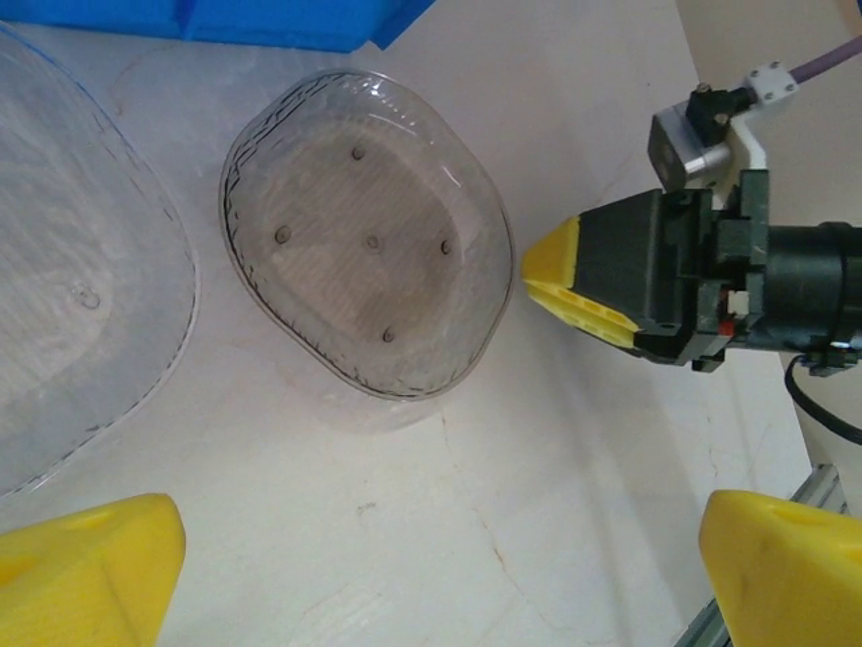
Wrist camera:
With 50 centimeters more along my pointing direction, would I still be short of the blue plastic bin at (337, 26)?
no

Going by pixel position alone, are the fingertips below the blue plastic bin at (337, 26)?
Yes.

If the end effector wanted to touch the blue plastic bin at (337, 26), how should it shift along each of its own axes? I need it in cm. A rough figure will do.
It's 5 centimeters left, 9 centimeters up and 21 centimeters forward in the gripper's frame.

